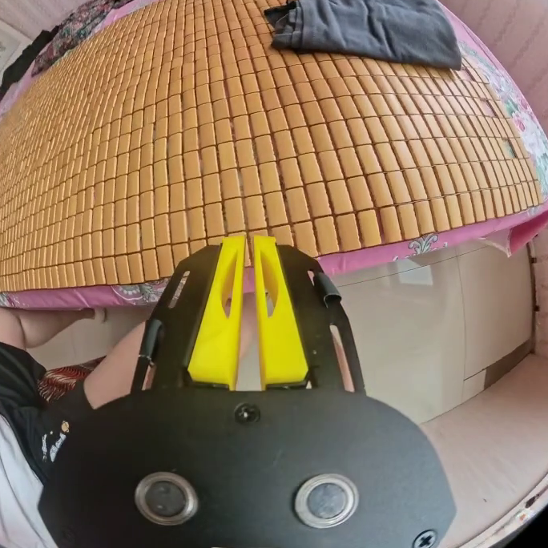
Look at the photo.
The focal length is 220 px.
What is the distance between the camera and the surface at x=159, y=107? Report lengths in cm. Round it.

26 cm

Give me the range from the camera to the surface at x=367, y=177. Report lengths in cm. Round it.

23 cm

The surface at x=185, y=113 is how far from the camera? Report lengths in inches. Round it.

10 in

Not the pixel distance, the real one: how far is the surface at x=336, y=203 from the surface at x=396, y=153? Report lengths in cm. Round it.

11 cm

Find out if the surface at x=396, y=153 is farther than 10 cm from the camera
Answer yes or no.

yes

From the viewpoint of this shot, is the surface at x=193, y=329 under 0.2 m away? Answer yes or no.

yes

